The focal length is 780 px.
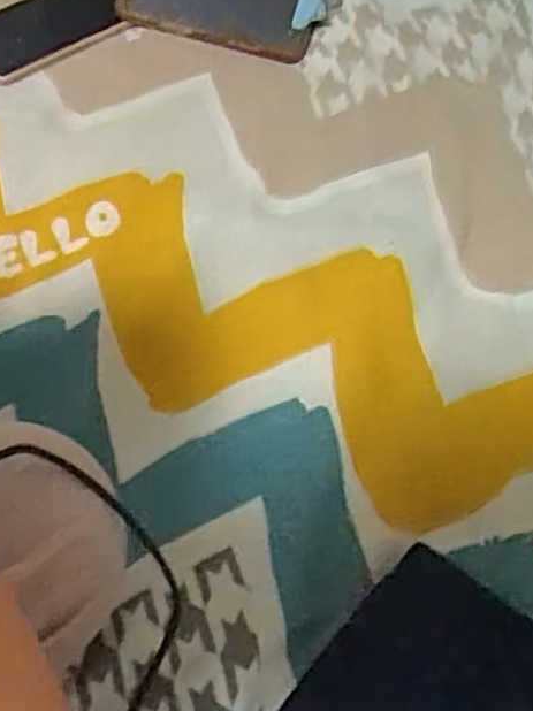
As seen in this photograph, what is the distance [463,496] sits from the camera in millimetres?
564

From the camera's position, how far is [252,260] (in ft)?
2.00

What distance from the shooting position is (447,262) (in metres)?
0.63

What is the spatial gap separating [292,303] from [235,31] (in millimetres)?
287

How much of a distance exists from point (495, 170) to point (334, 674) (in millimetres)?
420

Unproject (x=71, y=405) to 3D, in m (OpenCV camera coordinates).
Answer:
(-0.144, 0.036, 0.558)

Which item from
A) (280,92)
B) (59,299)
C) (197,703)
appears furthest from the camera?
(280,92)

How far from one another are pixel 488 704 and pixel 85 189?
463 mm

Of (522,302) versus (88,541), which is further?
(522,302)

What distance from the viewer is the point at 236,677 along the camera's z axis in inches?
18.93

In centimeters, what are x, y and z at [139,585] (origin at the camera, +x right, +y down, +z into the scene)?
(-8.5, 15.0, 50.6)

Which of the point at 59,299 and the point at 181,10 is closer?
the point at 59,299

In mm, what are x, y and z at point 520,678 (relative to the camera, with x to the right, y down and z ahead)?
(146, 190, 488)

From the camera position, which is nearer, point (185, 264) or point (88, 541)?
point (88, 541)

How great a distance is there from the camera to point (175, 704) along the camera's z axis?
47.3cm

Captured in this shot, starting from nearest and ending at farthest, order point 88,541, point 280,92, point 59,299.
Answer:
point 88,541
point 59,299
point 280,92

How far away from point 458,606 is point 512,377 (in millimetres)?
180

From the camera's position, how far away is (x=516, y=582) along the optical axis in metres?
0.54

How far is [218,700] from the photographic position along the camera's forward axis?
0.48m

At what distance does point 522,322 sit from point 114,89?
0.40 m

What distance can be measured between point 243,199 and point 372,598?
1.013ft

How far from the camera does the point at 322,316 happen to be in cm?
58.9

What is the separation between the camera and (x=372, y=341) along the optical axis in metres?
0.59
